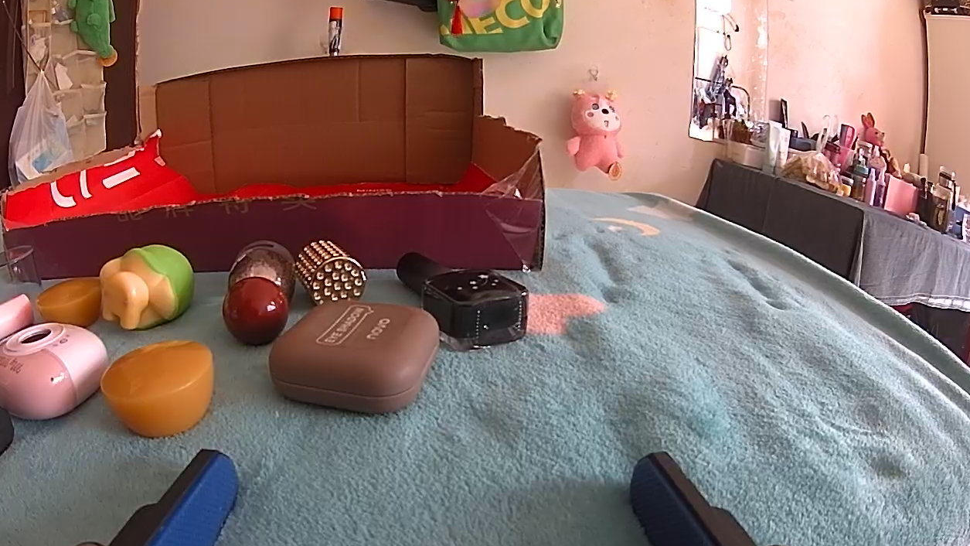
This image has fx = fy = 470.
relative to the brown case at pixel (353, 356), is the pink plush toy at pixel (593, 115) down or up in the photo
a. down
b. up
b

Does the brown case at pixel (353, 356) have a width smaller than 25 millimetres?
a. Yes
b. No
b

To get to the pink plush toy, must the brown case at pixel (353, 356) move right or left in the picture?
a. left
b. right
b

Horizontally in the photo, is the path from the gold studded cylinder to the pink plush toy to the right or to the left?
a. left
b. right
b

If the robot picked up the gold studded cylinder and set it down at the pink plush toy, would the object move farther from the camera or closer to the camera?
a. farther
b. closer
a

Which is it for the pink plush toy to reach the brown case at pixel (353, 356): farther from the camera, or closer to it?
a. closer
b. farther
a

If the gold studded cylinder is your reference, is the pink plush toy up or down in this image?
a. down
b. up
b

